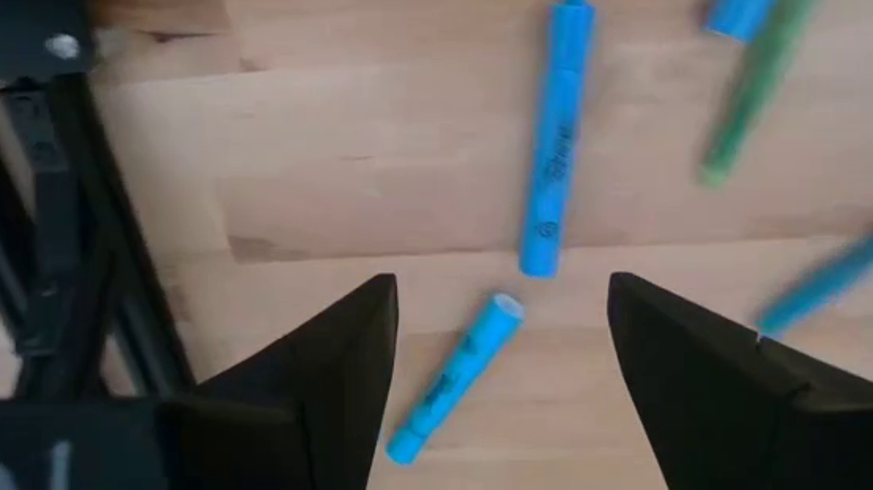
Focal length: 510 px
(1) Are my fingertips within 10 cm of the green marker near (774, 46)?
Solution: No.
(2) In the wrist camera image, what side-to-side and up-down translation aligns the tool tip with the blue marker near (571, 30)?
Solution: Right 3.2 cm, then up 5.4 cm.
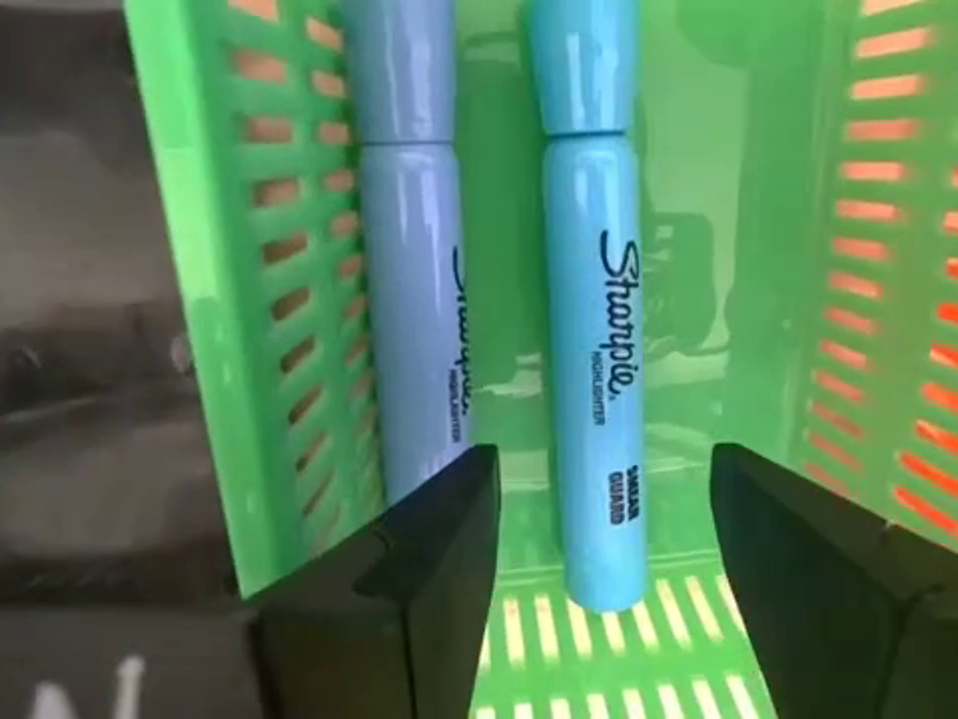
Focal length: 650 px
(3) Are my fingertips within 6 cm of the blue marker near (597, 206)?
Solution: Yes.
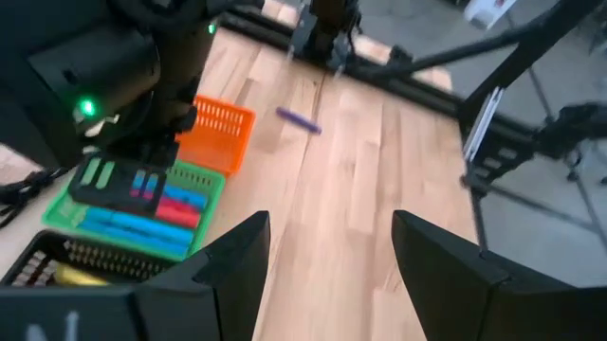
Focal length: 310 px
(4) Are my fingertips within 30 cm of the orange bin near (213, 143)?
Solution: No.
